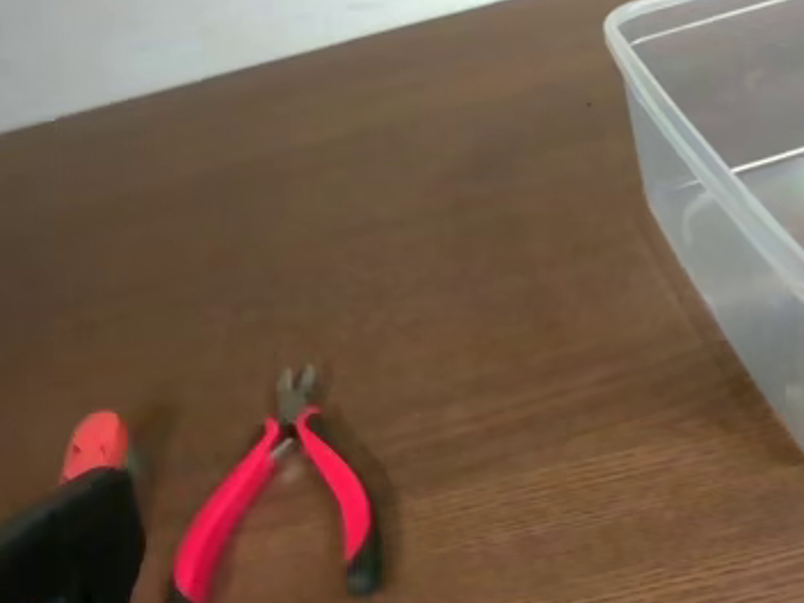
### Is the small pliers located at (298, 425) still farther away than 3 in along the line the tool tip is pointing?
A: No
B: Yes
B: Yes

### Tell me the sideways offset of the small pliers located at (298, 425) relative to the end effector.
A: 3 in left
B: 3 in right
A: 3 in left

